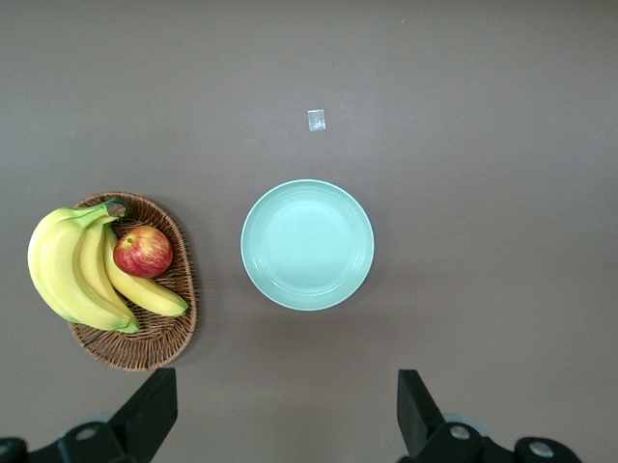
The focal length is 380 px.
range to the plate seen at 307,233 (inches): 22.5
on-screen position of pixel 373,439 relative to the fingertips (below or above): below
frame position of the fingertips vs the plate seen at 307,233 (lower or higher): lower
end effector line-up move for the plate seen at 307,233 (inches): right by 0.1; up by 1.1
